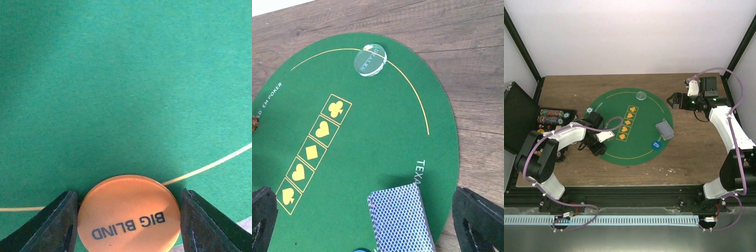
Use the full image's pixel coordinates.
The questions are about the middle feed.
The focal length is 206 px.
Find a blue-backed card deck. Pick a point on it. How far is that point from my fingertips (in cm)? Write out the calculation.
Where the fingertips would meet: at (364, 199), depth ≈ 9.5 cm
Blue-backed card deck: at (401, 218), depth ≈ 24.5 cm
Forward = object depth - fingertip depth = 24.5 - 9.5 = 15.0 cm
Right of the fingertips ≈ 4.7 cm
Down from the fingertips ≈ 7.6 cm
Total distance = √(forward² + right² + down²) = √(15.0² + 4.7² + 7.6²) = 17.5 cm
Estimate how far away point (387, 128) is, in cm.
31.8
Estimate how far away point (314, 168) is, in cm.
36.1
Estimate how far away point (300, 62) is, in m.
0.459
